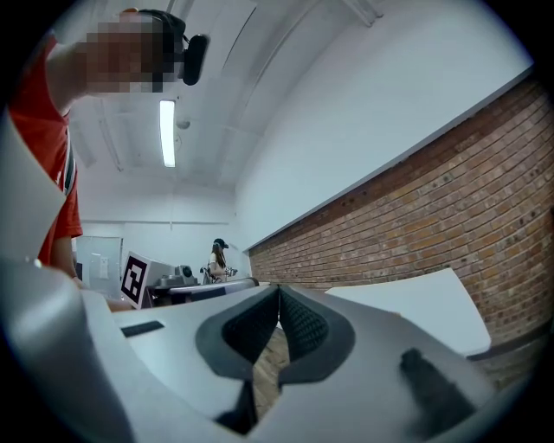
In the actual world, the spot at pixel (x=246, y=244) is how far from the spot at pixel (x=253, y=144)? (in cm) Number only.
196.6
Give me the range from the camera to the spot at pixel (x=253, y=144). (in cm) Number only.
228.2
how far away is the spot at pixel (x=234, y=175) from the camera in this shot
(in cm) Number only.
296.8
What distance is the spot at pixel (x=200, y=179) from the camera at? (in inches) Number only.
112.8
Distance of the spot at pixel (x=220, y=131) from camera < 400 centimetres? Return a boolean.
true
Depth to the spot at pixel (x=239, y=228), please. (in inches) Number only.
114.7
